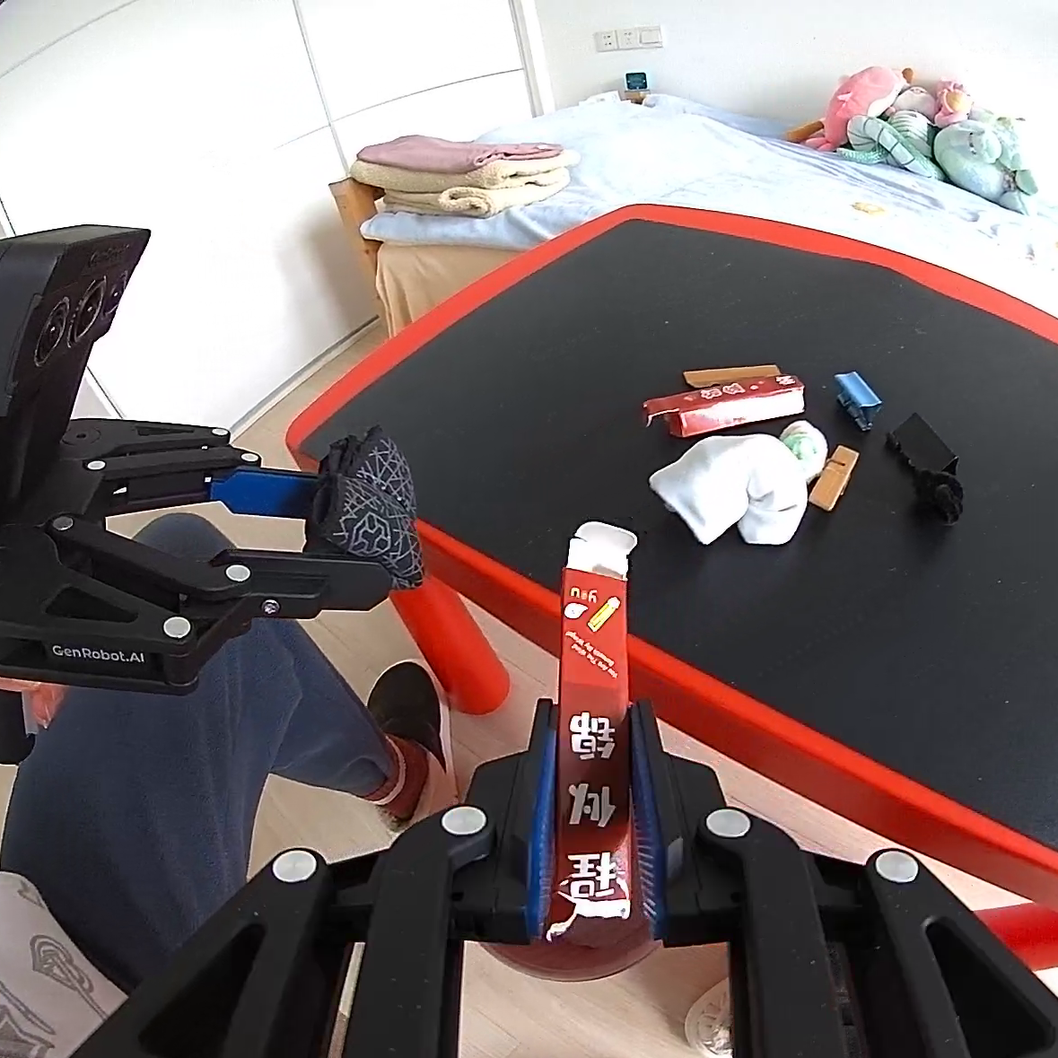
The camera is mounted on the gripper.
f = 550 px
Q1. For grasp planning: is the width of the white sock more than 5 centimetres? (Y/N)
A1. N

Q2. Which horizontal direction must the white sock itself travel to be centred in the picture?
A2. left

